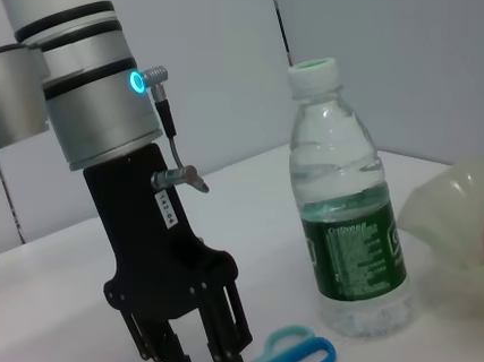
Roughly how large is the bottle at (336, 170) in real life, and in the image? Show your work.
Real size: about 17.8 cm
Edges: (311, 61), (374, 335)
Size in pixels = sqrt((374 - 311)^2 + (335 - 61)^2) = 281 px
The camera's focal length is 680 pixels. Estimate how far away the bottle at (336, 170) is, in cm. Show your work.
Distance from the camera = focal length * real size / size in pixels = 680 * 17.8 / 281 = 43.1 cm
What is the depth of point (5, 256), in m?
0.790
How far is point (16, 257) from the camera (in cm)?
77.5
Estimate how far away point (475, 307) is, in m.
0.444
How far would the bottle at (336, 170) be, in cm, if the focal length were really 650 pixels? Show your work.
Distance from the camera = focal length * real size / size in pixels = 650 * 17.8 / 281 = 41.2 cm
